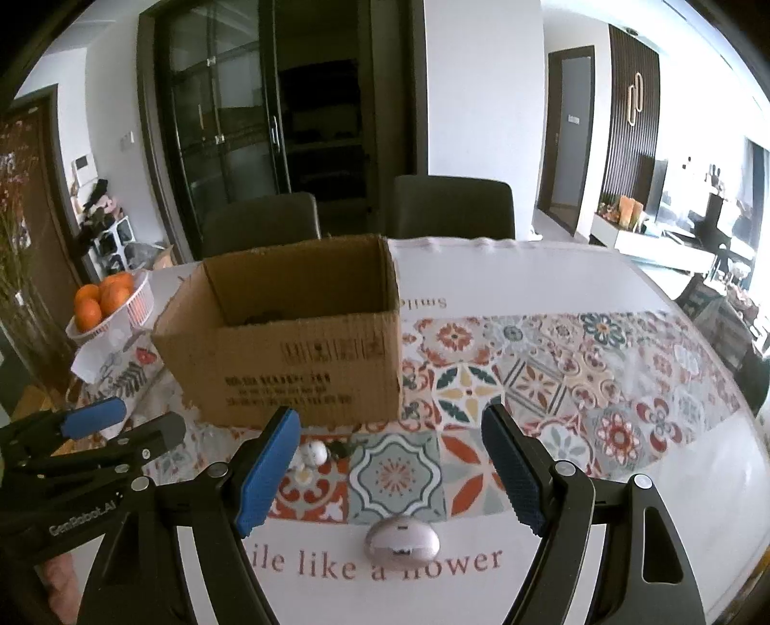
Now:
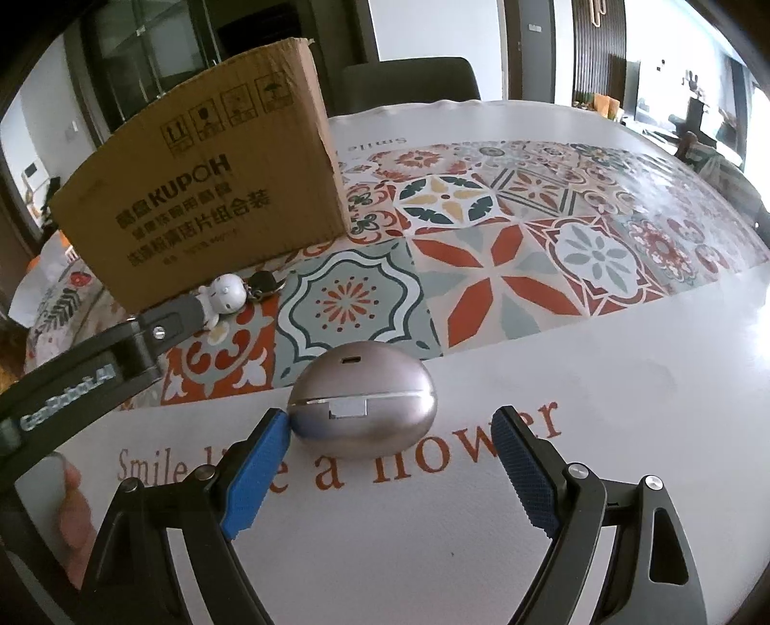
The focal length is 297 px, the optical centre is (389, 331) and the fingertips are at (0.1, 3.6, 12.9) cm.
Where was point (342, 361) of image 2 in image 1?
[397, 527]
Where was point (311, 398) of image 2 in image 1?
[382, 544]
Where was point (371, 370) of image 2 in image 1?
[412, 534]
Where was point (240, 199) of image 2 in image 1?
[331, 396]
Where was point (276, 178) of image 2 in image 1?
[360, 391]
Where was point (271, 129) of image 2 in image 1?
[365, 367]
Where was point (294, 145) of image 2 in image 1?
[378, 378]
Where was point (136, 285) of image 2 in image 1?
[227, 414]
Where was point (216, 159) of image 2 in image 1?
[321, 374]
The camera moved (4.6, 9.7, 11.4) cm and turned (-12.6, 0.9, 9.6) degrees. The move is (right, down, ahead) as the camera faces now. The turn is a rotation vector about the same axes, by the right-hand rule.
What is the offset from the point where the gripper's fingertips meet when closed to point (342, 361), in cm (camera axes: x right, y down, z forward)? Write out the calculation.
Same point in image 1: (397, 527)
Lens distortion: too large to triangulate
Depth: about 11.9 cm
Right of the camera = (x - centre x) * depth / focal length = (342 - 389) * 11.9 / 297 = -1.9 cm
Down from the camera = (y - centre y) * depth / focal length = (361 - 331) * 11.9 / 297 = 1.2 cm
Offset = (right, down, depth) - fingertips = (-1.9, 1.2, 11.9) - (0.1, 3.6, 12.9) = (-2.0, -2.4, -1.0) cm
If I closed now, would that point be between the fingertips? no
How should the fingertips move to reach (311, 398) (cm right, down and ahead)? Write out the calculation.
Same point in image 1: (382, 544)
Lens distortion: too large to triangulate
Depth: about 11.0 cm
Right of the camera: about -3.0 cm
Down from the camera: about 2.6 cm
Offset = (right, down, depth) - fingertips = (-3.0, 2.6, 11.0) - (0.1, 3.6, 12.9) = (-3.1, -1.0, -1.9) cm
If I closed now, would that point be between the fingertips? maybe
